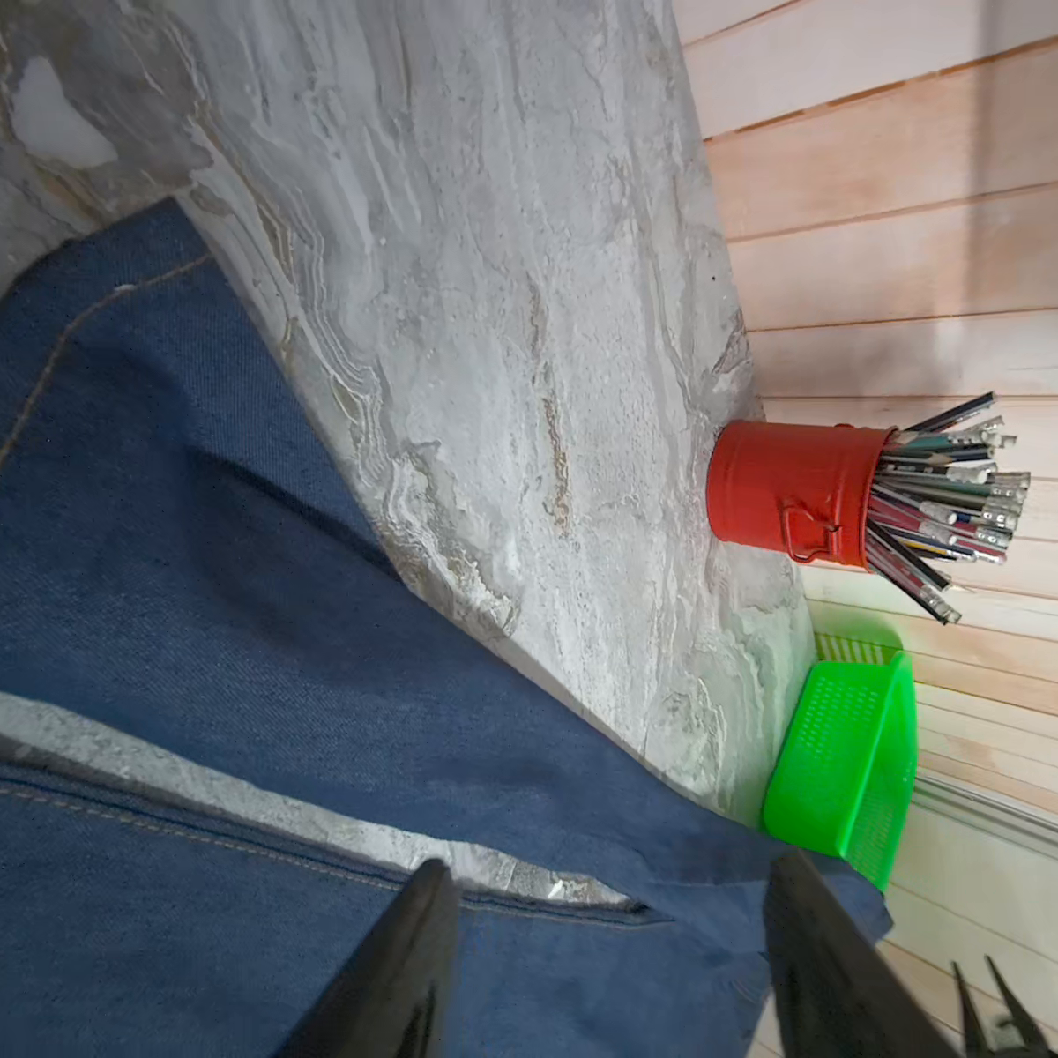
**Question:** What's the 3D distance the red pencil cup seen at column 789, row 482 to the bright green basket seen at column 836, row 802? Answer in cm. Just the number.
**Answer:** 36.1

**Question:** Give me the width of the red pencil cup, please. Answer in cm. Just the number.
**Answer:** 11.2

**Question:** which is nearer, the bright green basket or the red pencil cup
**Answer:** red pencil cup

